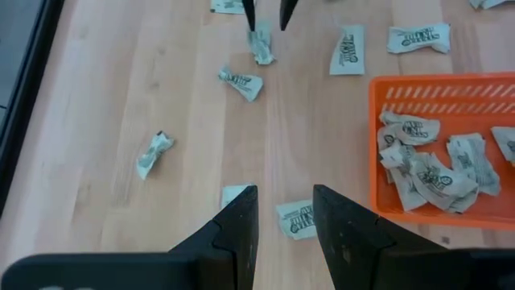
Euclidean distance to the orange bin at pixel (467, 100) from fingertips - 0.207 m
